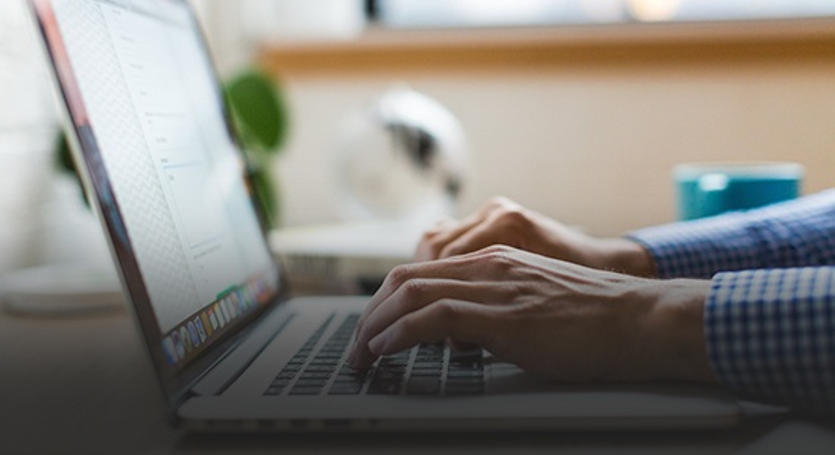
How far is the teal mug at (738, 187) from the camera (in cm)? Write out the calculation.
Edge pixels: (674, 192), (801, 190)
Actual size ≈ 14.2 cm
Apparent size = √((801 − 674)² + (192 − 190)²) = 127 px
Focal length ≈ 890 px
Distance = focal length × actual size ÷ apparent size = 890 × 14.2 ÷ 127 = 99.5 cm
